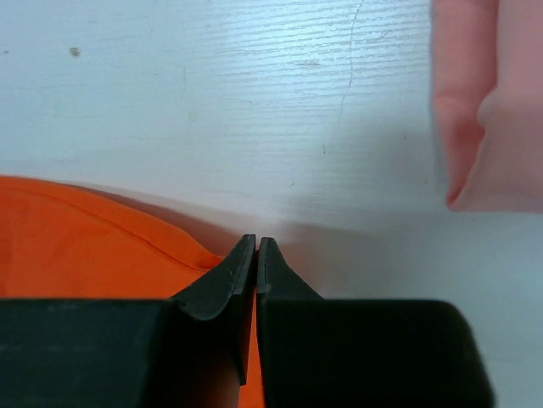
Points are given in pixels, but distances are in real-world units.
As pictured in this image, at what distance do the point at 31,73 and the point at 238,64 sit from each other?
14.7 cm

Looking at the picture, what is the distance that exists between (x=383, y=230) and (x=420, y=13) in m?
0.102

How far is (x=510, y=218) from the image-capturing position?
0.155m

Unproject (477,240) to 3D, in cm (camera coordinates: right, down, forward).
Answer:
(10.2, 1.6, 16.3)

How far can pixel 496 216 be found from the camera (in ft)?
0.515

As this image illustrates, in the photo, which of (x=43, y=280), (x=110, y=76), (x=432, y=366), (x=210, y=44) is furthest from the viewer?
(x=43, y=280)

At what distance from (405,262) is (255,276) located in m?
0.095

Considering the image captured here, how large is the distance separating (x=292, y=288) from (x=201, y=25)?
15.2 cm

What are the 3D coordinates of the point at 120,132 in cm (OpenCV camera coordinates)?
(-9.5, -4.8, 20.7)

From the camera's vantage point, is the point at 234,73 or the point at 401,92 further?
the point at 234,73

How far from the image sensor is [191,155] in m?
0.197

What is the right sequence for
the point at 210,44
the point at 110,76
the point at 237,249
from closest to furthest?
the point at 237,249 < the point at 210,44 < the point at 110,76

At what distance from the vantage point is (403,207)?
0.555ft

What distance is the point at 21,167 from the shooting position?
0.790ft

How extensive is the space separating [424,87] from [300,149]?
0.213ft

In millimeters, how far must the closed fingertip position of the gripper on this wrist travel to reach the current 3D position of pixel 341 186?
58

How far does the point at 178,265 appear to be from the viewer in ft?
0.673

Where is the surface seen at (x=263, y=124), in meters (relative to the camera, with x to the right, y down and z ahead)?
(-0.004, -0.045, 0.179)

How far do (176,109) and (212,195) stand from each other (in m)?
0.054

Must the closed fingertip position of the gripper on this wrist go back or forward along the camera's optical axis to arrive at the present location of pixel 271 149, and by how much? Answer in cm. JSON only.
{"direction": "forward", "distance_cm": 3.2}

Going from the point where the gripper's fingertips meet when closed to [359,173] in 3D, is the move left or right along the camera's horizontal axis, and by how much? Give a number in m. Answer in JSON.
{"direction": "right", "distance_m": 0.051}

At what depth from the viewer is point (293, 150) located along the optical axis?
0.584 feet

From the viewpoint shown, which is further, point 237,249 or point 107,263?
point 107,263

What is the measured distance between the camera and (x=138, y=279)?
22.5cm

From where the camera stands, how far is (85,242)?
0.233m

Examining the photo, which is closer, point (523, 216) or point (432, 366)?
point (432, 366)

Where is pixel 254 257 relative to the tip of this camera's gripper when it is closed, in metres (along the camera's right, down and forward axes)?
(-0.001, 0.002, -0.018)
